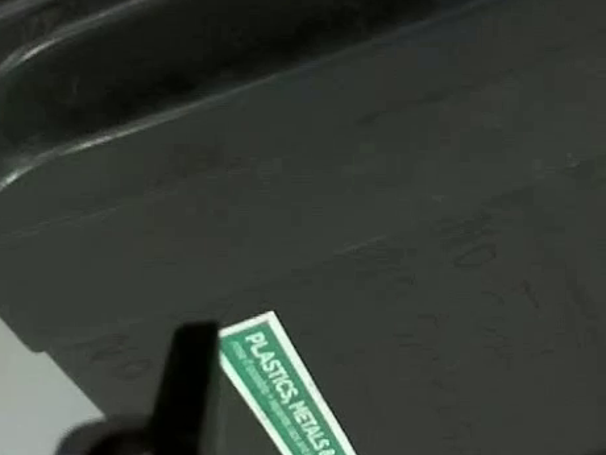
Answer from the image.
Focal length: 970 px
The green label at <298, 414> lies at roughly 0.450 m from the camera.
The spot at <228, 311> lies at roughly 0.392 m from the camera.
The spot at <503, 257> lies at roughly 0.403 m from the camera.
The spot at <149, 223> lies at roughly 0.352 m from the camera.
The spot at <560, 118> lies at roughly 0.356 m from the camera.
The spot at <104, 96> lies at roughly 0.324 m from the camera.
